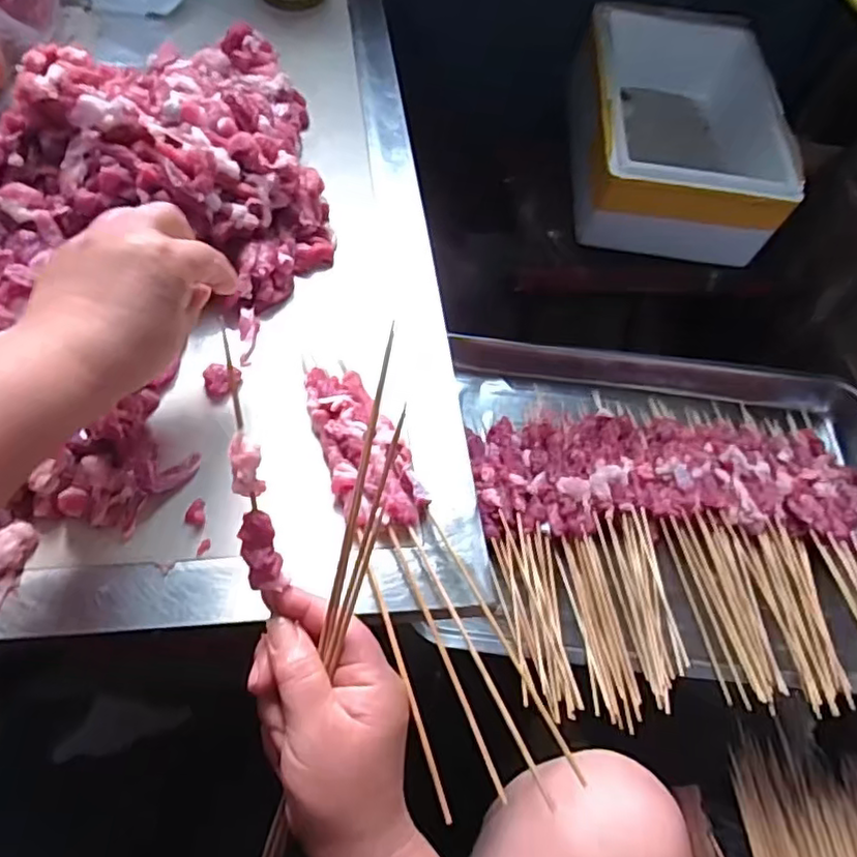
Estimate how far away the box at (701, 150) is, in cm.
84.6
